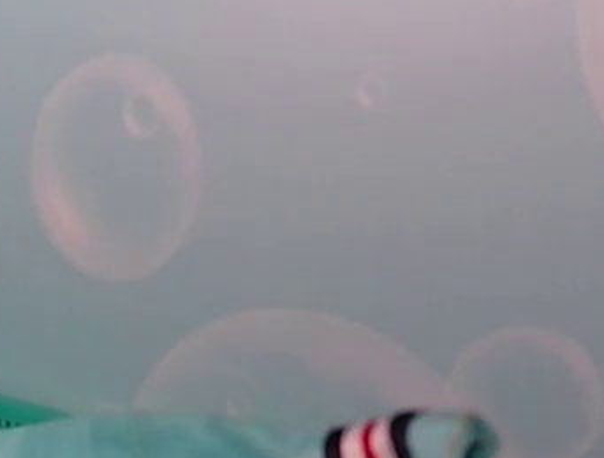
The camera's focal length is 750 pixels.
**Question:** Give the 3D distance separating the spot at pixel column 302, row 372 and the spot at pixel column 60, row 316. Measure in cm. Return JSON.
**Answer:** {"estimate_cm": 19.6}

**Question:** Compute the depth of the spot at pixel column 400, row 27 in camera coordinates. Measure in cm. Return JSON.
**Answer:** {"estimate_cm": 44.0}

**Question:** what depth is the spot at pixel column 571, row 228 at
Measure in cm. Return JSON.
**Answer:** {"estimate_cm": 41.8}

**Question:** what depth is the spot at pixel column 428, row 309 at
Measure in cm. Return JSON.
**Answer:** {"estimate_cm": 45.0}

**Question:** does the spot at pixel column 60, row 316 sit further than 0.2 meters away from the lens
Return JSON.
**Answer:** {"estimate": true}

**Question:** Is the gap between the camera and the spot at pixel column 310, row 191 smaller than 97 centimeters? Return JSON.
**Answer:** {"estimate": true}

